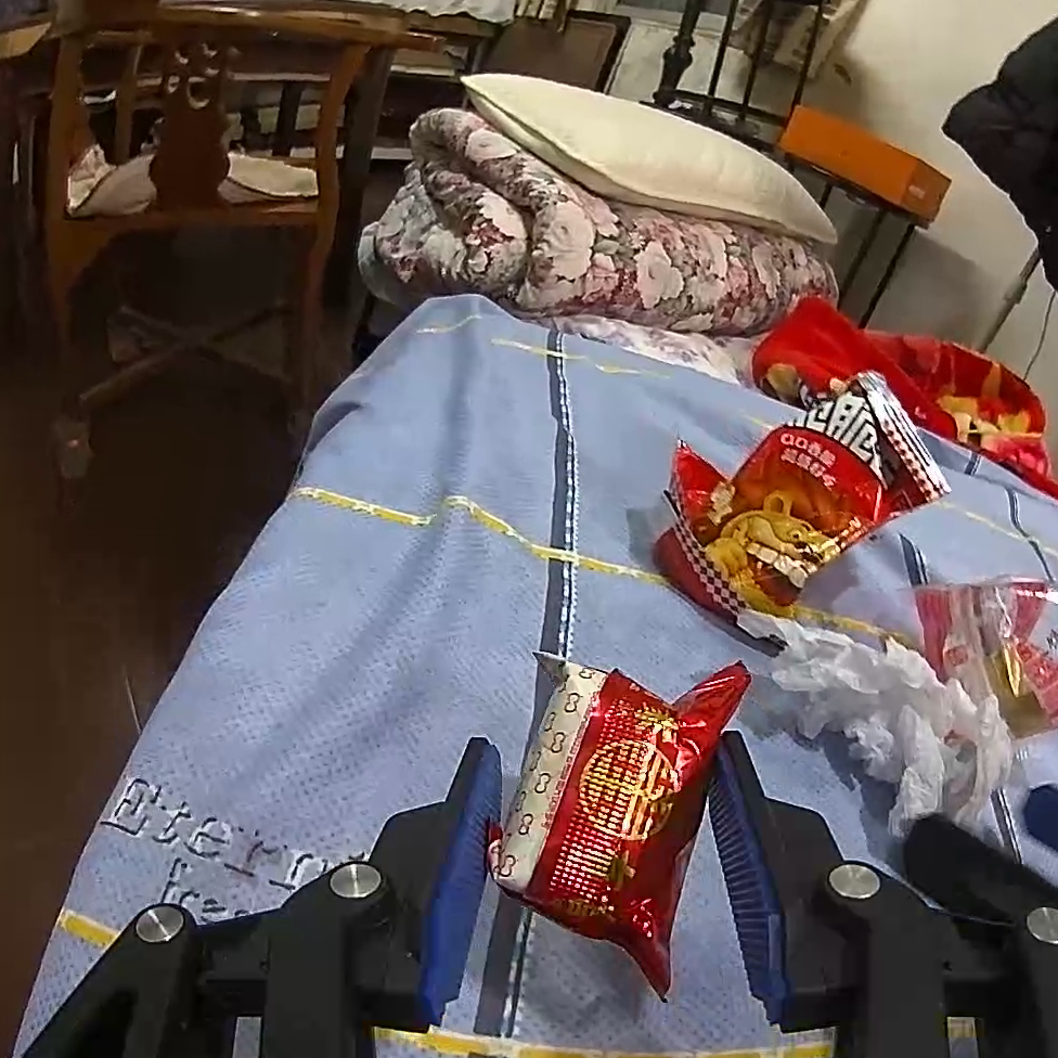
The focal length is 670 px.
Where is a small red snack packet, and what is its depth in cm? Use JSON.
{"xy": [602, 820], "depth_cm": 10.6}
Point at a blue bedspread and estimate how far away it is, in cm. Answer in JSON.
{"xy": [475, 512], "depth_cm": 22.7}
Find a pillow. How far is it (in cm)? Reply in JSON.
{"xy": [637, 154], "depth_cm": 82.7}
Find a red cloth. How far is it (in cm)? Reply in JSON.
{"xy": [957, 394], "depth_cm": 92.6}
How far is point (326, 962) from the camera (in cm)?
6.0
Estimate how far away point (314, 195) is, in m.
0.74
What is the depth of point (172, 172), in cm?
57.5
